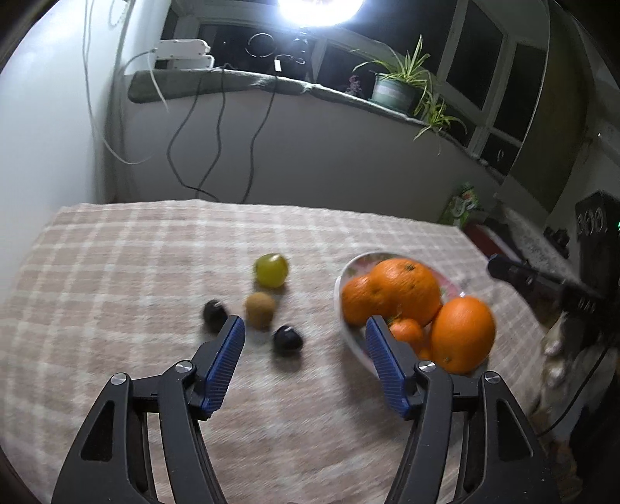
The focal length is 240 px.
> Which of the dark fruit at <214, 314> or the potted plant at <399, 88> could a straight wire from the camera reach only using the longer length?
The potted plant.
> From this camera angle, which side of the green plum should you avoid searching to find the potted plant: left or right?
Left.
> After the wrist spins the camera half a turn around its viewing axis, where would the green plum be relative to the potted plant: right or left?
Right.
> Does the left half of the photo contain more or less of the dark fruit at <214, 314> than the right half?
More.
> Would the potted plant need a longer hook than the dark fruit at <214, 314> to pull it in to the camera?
Yes.
